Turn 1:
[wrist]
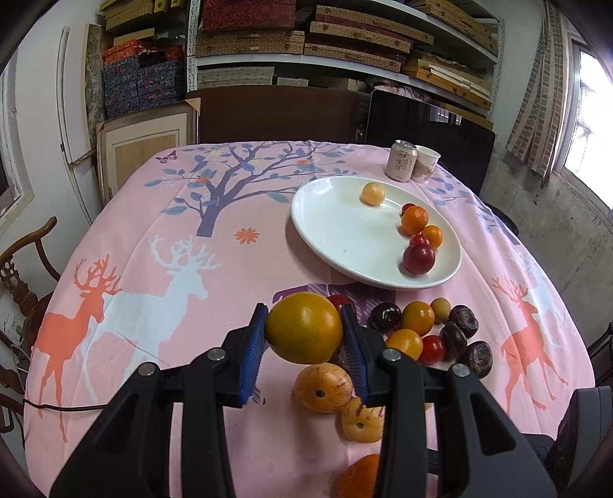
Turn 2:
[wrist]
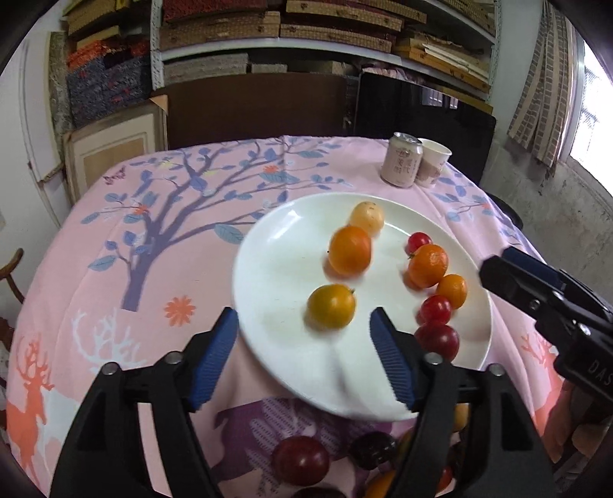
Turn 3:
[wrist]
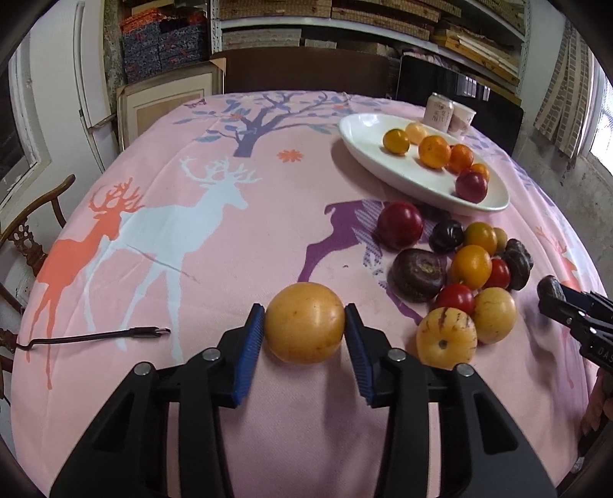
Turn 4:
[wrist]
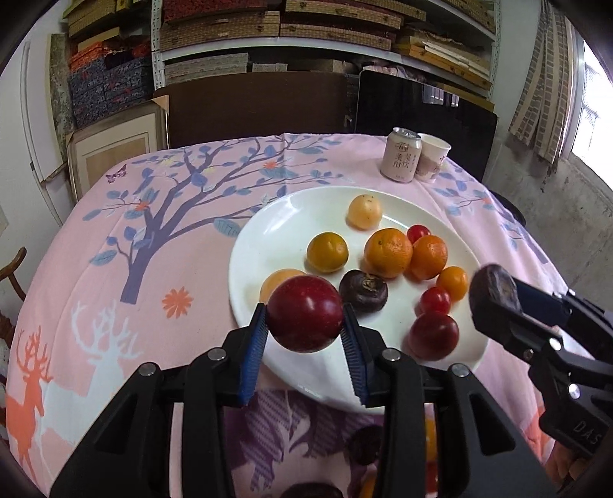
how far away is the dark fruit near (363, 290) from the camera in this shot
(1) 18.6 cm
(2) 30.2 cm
1
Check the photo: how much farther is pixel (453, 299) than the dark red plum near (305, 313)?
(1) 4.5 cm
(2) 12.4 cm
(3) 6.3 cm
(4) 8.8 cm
4
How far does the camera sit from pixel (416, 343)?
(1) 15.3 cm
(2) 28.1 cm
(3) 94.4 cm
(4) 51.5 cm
1
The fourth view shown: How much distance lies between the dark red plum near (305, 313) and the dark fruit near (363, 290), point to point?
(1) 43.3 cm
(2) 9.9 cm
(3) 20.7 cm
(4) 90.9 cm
2
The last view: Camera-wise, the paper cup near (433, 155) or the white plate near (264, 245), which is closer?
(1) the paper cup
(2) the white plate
2
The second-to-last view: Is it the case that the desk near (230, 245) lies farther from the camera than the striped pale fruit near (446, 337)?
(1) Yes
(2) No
1
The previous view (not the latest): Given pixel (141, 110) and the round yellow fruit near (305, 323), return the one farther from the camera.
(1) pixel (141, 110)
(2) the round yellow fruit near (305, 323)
1
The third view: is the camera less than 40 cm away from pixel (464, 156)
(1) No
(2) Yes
2
